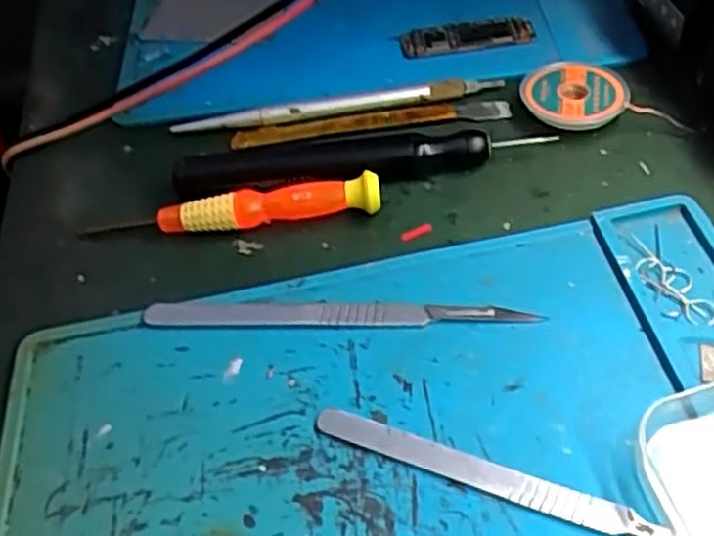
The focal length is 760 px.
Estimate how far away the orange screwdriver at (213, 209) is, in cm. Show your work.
Opposite edges: (82, 232), (381, 197)
True size parallel to the image plane ≈ 11.6 cm
Apparent size = √((381 - 82)² + (232 - 197)²) = 301 px
Depth = focal length · true size / apparent size = 760 · 11.6 / 301 = 29.3 cm
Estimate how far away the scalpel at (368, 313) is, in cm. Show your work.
Opposite edges: (141, 313), (541, 316)
True size parallel to the image plane ≈ 13.8 cm
Apparent size = √((541 - 141)² + (316 - 313)²) = 400 px
Depth = focal length · true size / apparent size = 760 · 13.8 / 400 = 26.2 cm
